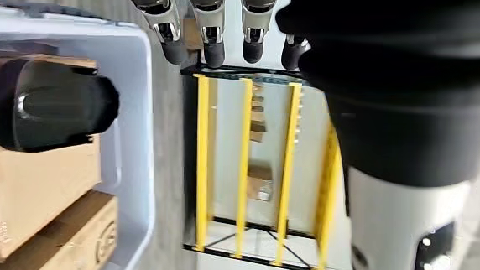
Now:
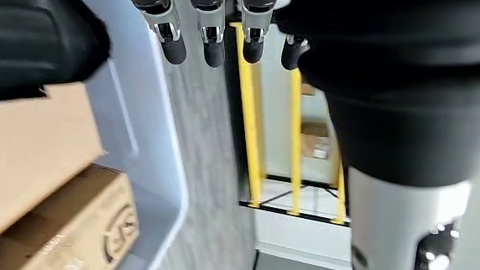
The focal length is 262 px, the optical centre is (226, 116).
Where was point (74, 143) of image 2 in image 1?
[87, 168]
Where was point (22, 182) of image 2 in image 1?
[56, 192]
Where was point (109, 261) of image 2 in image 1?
[97, 262]
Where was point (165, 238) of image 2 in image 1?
[139, 252]
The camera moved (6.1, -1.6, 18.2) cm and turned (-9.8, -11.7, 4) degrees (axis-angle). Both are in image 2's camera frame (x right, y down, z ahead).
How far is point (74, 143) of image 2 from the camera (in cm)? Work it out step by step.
Match in image 1: (87, 168)
Lens distortion: small
Corrected for the turn = (87, 168) rotated by (9.8, 11.7, -4) degrees = (154, 127)
Shift in x = 154 − 74 = 80 px
Pixels from centre = 154 − 226 = -72 px
Depth = (focal length × move right − pixels from centre × move ahead) ÷ shift = (262 × 6.1 − (-72) × 18.2) ÷ 80 = (1598.2 − (-1310.4)) ÷ 80 = 2908.6 ÷ 80 = 36.4 cm
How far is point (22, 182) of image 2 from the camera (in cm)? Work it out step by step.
Match in image 1: (56, 192)
Lens distortion: small
Corrected for the turn = (56, 192) rotated by (9.8, 11.7, -4) degrees = (132, 149)
Shift in x = 132 − 22 = 110 px
Pixels from centre = 132 − 226 = -94 px
Depth = (focal length × move right − pixels from centre × move ahead) ÷ shift = (262 × 6.1 − (-94) × 18.2) ÷ 110 = (1598.2 − (-1710.8)) ÷ 110 = 3309 ÷ 110 = 30.1 cm
